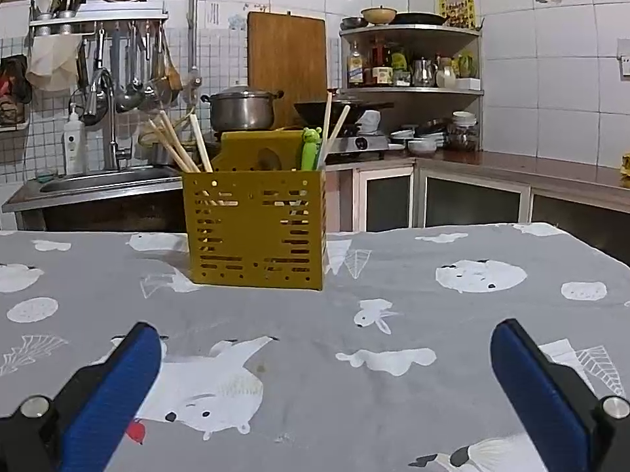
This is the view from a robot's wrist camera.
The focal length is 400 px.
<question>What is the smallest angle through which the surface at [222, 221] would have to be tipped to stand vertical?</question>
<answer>0 degrees</answer>
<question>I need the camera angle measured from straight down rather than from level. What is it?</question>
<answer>72 degrees</answer>
